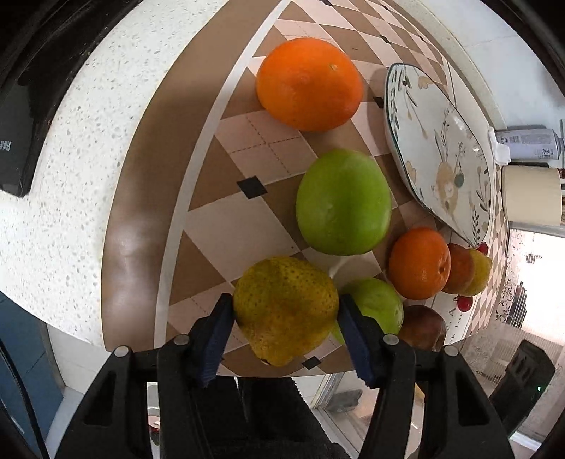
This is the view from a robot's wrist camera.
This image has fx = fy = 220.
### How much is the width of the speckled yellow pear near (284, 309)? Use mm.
51 mm, roughly.

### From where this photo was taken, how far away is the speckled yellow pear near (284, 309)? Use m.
The speckled yellow pear near (284, 309) sits about 0.089 m away.

